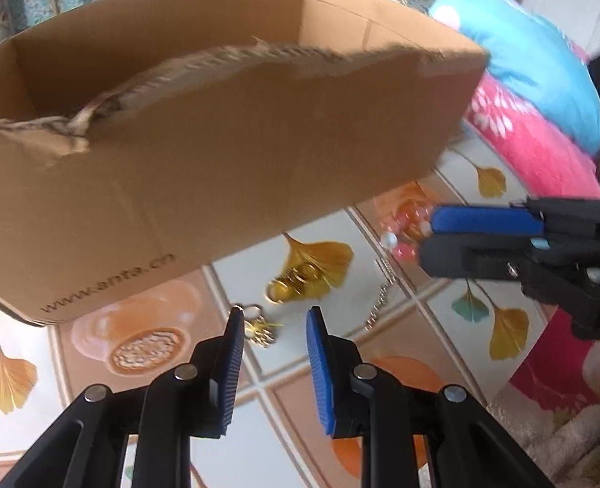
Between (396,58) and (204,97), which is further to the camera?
(396,58)

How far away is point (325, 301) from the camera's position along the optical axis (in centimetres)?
15.8

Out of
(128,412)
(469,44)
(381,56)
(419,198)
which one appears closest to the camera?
(128,412)

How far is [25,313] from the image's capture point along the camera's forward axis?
0.099 meters

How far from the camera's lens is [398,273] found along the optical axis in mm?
174

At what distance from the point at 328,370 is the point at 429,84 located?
140 millimetres

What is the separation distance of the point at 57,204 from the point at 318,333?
3.89 inches

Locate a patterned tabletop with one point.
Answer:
(30,372)

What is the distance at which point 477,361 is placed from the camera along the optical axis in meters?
0.146

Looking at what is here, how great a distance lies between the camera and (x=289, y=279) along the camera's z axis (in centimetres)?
16.1

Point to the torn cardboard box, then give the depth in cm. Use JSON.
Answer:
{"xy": [176, 177], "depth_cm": 9.7}

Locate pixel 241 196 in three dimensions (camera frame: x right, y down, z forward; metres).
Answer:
(-0.025, -0.021, 0.127)

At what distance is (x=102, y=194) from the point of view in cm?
8.3

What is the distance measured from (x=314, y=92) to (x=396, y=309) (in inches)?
4.75

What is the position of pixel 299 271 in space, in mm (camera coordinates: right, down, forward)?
(0, 15, 165)

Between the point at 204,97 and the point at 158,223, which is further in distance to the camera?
the point at 158,223

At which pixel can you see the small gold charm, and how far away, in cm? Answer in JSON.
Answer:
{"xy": [262, 330], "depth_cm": 14.4}

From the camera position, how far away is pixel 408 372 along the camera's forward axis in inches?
5.53

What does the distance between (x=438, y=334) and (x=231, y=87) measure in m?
0.160

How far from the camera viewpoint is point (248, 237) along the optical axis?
15.8 cm
